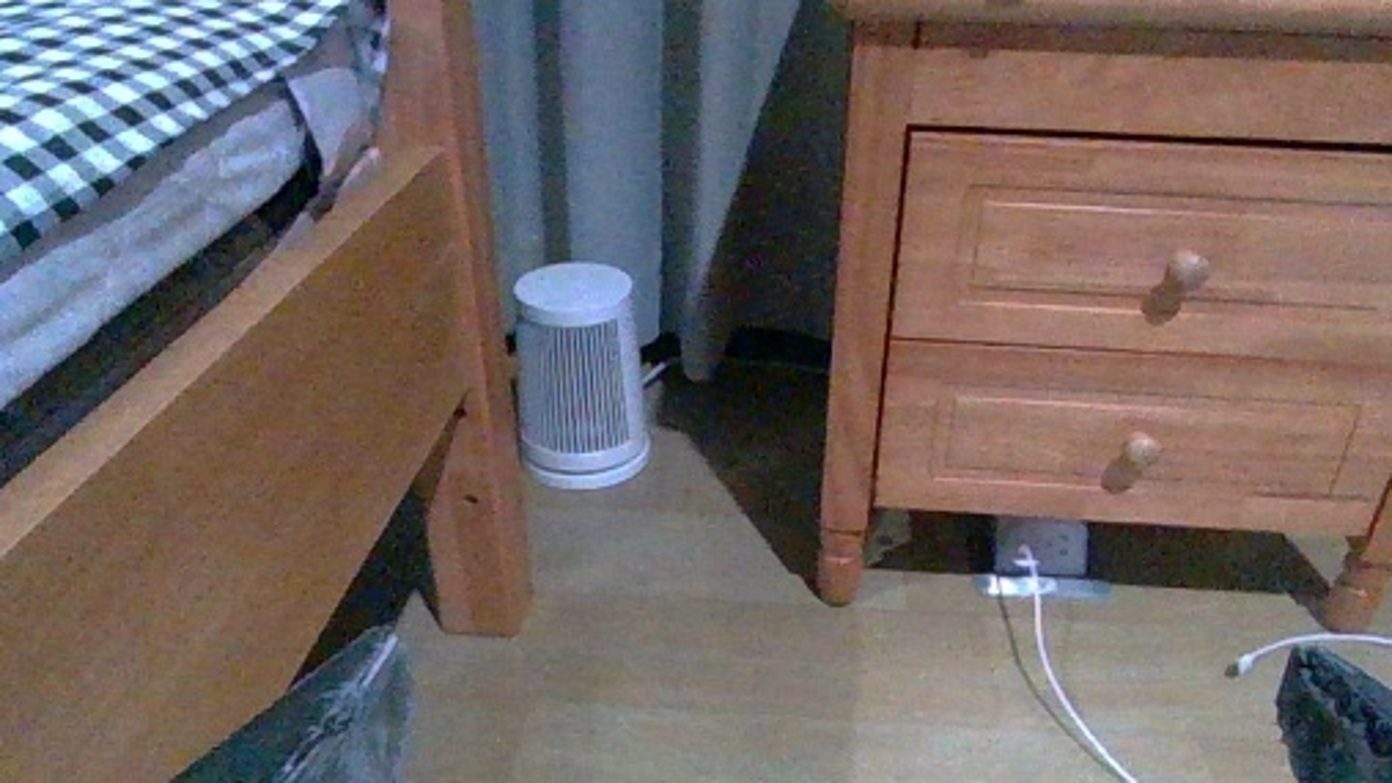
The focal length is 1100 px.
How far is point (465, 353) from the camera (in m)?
0.702
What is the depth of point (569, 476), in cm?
102.3
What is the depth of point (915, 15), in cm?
64.6
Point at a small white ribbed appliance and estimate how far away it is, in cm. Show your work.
Location: (586, 432)
Endpoints: (564, 266), (589, 487)
Span in the image = sqrt((589 - 564)^2 + (487 - 266)^2) = 222 px
Actual span ≈ 20.5 cm
Depth = focal length * actual span / span in the image = 1100 * 20.5 / 222 = 101.6 cm
